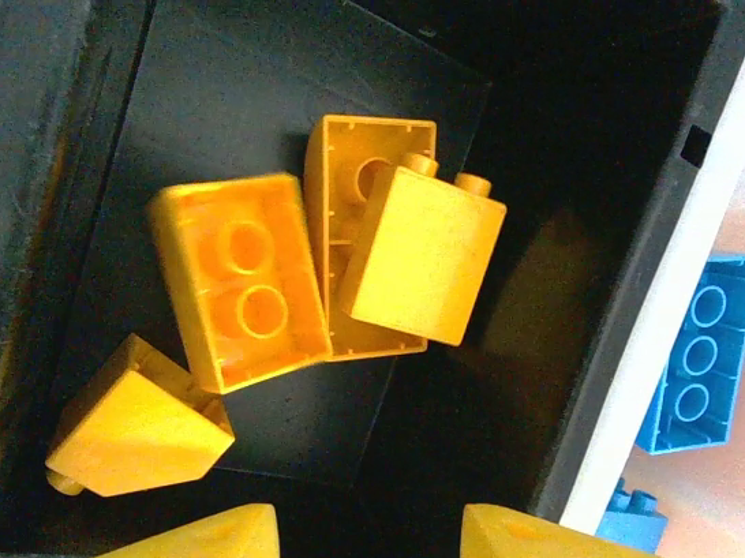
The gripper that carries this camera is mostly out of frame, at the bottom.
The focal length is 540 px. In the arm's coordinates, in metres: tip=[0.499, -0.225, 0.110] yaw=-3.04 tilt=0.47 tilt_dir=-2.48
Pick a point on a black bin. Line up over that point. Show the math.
Black bin: pixel (19, 205)
Spot straight below the gripper: (263, 391)
Error right in the picture ~ -0.046 m
Error up in the picture ~ 0.055 m
Picture right, in the arm's axes = (cos(yaw), sin(yaw)) = (cos(-3.04), sin(-3.04)) = (-0.995, -0.101)
Picture up, in the arm's axes = (-sin(yaw), cos(yaw)) = (0.101, -0.995)
Move = error right * picture right + error up * picture up = -0.046 * (-0.995, -0.101) + 0.055 * (0.101, -0.995) = (0.051, -0.050) m
New position = tip + move = (0.499, -0.225) + (0.051, -0.050) = (0.550, -0.275) m
Distance to move = sqrt(0.051**2 + (-0.050)**2) = 0.071 m
Lined up already (within 0.02 m)? 0.071 >= 0.02, so no
